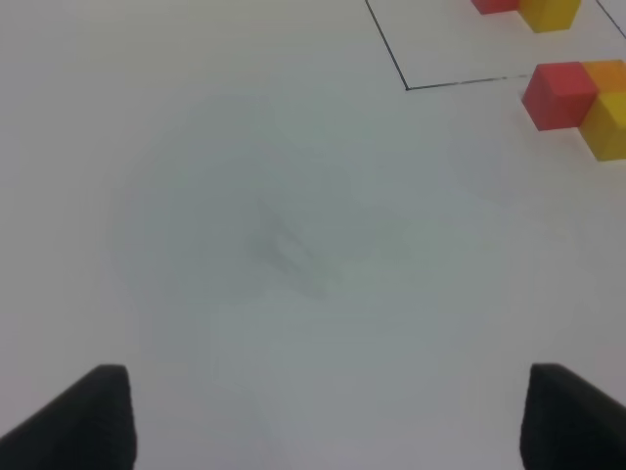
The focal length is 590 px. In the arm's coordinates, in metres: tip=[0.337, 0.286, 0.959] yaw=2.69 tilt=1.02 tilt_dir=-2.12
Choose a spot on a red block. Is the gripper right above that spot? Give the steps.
Red block: at (559, 95)
Going straight down, the gripper lands: below the picture
Gap right in the picture ≈ 0.194 m
Gap up in the picture ≈ 0.280 m
Picture right, in the arm's axes = (cos(yaw), sin(yaw)) = (cos(2.69), sin(2.69)) = (-0.900, 0.436)
Picture up, in the arm's axes = (-sin(yaw), cos(yaw)) = (-0.436, -0.900)
Move = gap right · picture right + gap up · picture up = 0.194 · (-0.900, 0.436) + 0.280 · (-0.436, -0.900) = (-0.297, -0.167) m
New position = tip + move = (0.337, 0.286) + (-0.297, -0.167) = (0.040, 0.119) m
Distance to move = √((-0.297)² + (-0.167)²) = 0.341 m
Lined up (within 0.02 m)? 0.341 ≥ 0.02, so no
